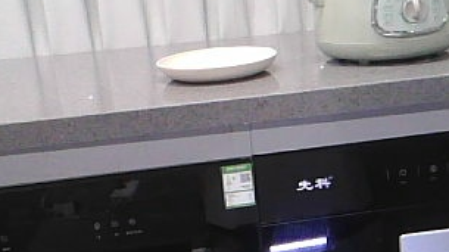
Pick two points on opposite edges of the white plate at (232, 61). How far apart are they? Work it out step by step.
True span ≈ 17.5 cm
Opposite edges: (161, 69), (274, 58)
Apparent span = √((274 − 161)² + (69 − 58)²) = 114 px
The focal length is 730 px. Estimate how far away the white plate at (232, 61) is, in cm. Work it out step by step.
Distance = focal length × true span / apparent span = 730 × 17.5 / 114 = 112.1 cm
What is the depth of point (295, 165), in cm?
105.7
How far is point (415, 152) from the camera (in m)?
1.078
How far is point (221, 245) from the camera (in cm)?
107.0
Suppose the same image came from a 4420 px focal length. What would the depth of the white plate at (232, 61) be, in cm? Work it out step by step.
Distance = focal length × true span / apparent span = 4420 × 17.5 / 114 = 678.5 cm
